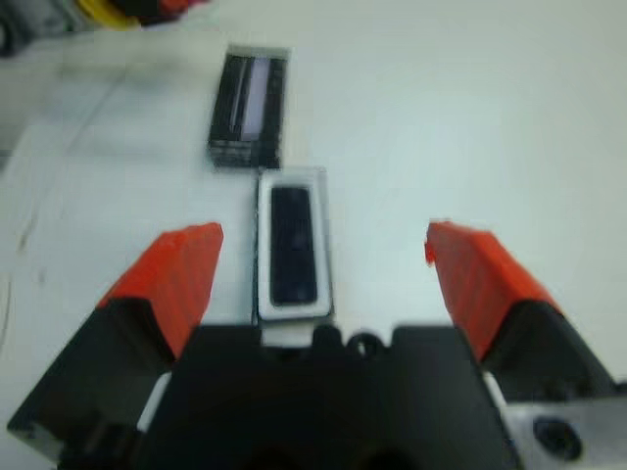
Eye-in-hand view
the lid range from camera: 0.22 m
grip width for the box: 0.05 m
measured depth of the box: 0.18 m
the box at pixel [263, 257]–the lid at pixel [250, 107] distance: 0.12 m
